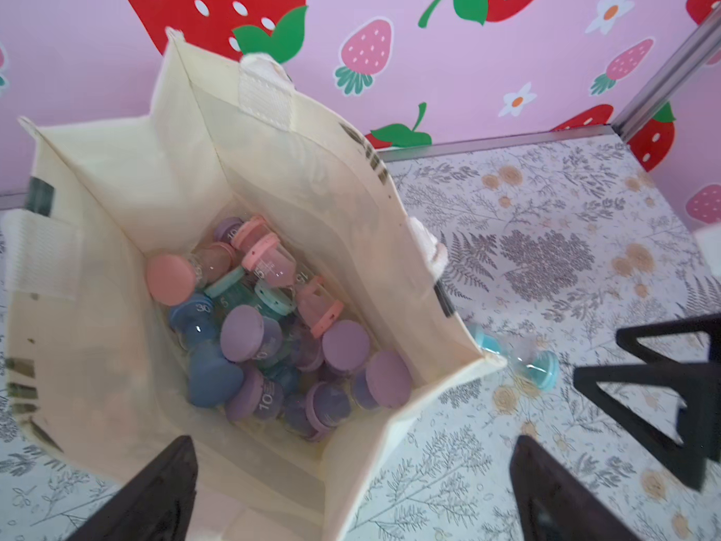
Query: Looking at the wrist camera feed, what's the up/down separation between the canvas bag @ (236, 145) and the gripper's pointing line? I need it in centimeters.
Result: up 2.8 centimeters
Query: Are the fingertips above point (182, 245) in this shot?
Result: no
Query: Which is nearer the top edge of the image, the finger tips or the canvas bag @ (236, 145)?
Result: the canvas bag @ (236, 145)
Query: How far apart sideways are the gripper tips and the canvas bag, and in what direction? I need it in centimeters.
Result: left 10.2 centimeters
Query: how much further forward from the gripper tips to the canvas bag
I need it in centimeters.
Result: 23.5 centimeters
